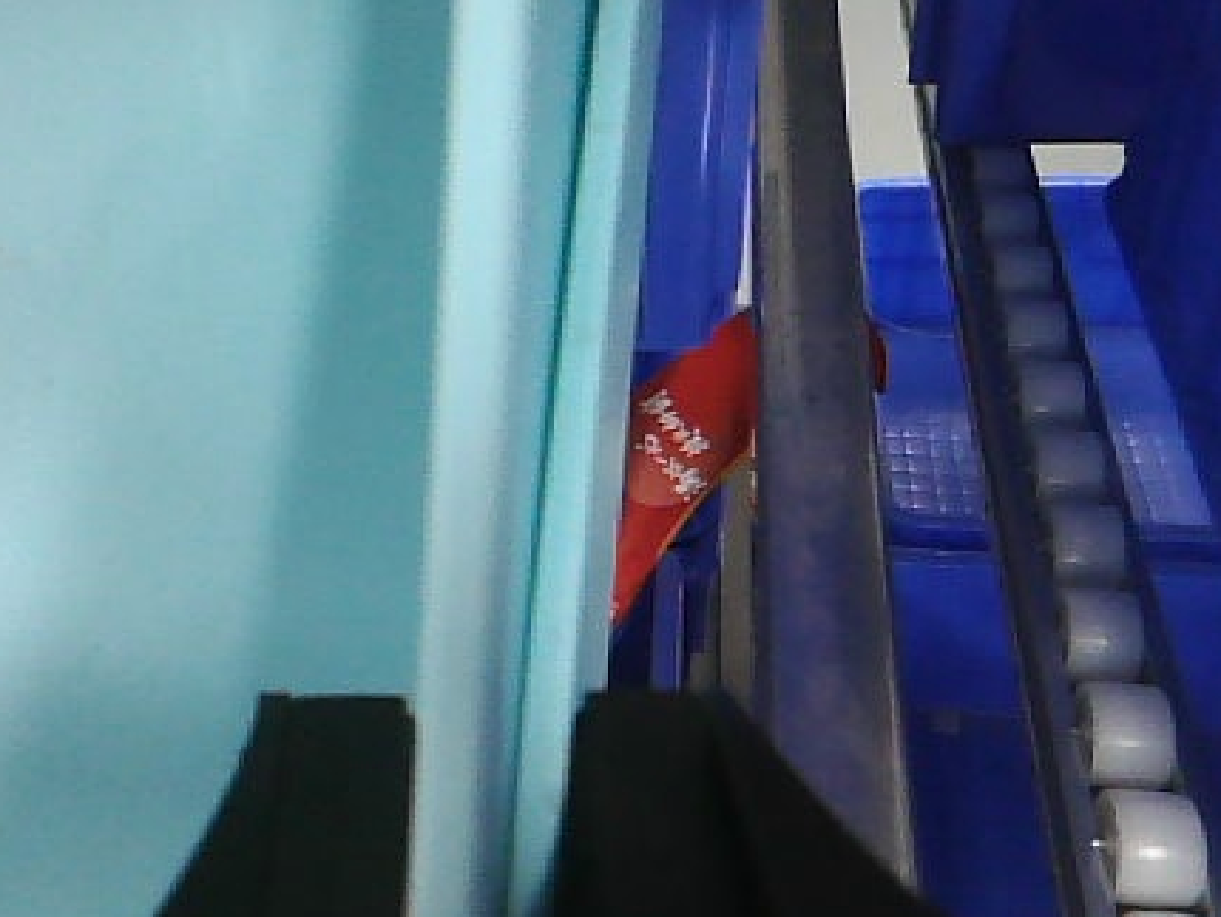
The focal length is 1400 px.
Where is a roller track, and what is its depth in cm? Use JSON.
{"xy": [1097, 711], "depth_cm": 42.1}
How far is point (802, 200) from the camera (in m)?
0.545
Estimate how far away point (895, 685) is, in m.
0.399
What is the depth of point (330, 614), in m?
0.220
